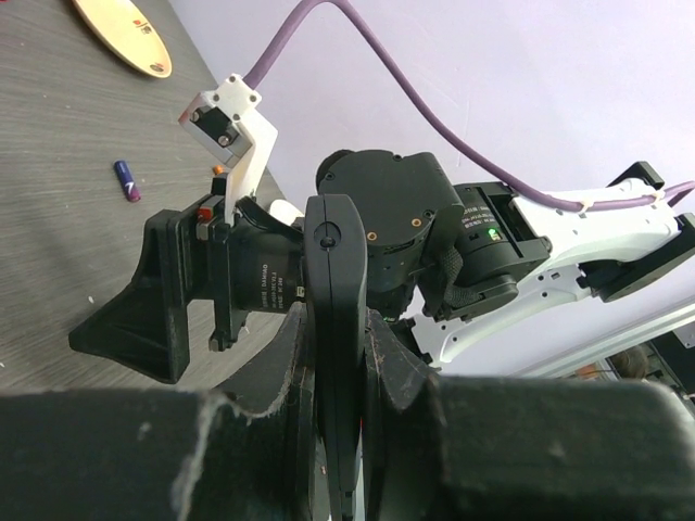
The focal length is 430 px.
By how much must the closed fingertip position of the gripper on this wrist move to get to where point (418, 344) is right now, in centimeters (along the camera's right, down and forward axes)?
(8.6, 7.8, 35.4)

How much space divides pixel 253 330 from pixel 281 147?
457 mm

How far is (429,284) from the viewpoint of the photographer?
0.274 m

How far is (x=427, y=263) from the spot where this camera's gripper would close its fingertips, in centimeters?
12.0

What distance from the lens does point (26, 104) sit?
354 mm

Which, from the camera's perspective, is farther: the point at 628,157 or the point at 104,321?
the point at 628,157

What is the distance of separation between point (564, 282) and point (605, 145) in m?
0.427

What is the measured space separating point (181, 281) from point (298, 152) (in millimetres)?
646

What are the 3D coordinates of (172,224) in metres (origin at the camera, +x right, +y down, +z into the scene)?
(-0.087, -0.019, 0.209)

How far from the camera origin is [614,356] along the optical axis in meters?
0.888

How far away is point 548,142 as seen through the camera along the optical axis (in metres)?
0.747

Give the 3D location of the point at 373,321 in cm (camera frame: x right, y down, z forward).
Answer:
(0.7, 1.7, 12.3)

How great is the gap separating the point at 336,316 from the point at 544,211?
262 millimetres

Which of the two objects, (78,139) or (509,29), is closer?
(78,139)

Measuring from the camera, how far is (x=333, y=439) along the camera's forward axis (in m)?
0.111

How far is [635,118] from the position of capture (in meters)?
0.713

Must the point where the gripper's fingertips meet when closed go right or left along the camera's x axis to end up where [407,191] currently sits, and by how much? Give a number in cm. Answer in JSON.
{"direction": "right", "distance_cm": 3.1}

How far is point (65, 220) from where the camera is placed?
330mm

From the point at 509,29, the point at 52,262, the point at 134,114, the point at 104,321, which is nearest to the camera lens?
the point at 104,321

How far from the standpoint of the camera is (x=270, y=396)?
0.233 feet

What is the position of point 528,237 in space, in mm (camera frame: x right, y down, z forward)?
(122, -17, 287)

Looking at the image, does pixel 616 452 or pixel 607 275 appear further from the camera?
pixel 607 275

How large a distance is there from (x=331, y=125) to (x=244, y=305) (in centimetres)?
61.6

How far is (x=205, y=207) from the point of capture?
235mm

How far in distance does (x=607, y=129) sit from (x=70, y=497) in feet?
2.862

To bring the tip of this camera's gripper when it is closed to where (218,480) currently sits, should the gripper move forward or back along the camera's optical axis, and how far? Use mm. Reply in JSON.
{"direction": "back", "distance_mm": 112}

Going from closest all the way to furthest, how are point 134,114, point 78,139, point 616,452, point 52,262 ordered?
point 616,452
point 52,262
point 78,139
point 134,114
